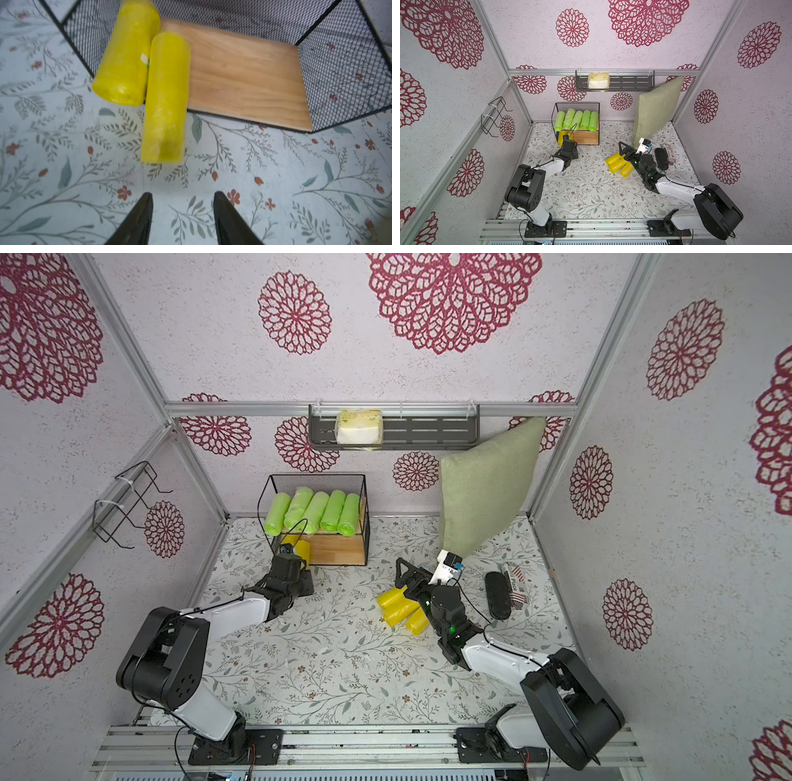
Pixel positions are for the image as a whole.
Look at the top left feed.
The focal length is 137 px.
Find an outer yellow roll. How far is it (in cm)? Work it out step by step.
Location: (167, 95)
Edge pixels: (146, 96), (188, 99)
Span in the image = sqrt((188 - 146)**2 + (99 - 96)**2) = 42 px
Physical span ~ 4.4 cm
Depth = focal length * physical span / span in the image = 137 * 4.4 / 42 = 14.4 cm
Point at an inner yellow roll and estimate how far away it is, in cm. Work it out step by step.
Location: (127, 59)
Edge pixels: (108, 43), (149, 57)
Span in the image = sqrt((149 - 108)**2 + (57 - 43)**2) = 43 px
Physical span ~ 4.7 cm
Depth = focal length * physical span / span in the image = 137 * 4.7 / 43 = 15.0 cm
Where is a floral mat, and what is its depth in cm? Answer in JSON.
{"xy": [275, 169], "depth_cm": 17.4}
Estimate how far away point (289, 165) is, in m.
0.18
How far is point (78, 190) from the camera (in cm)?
14.7
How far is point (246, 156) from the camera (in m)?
0.18
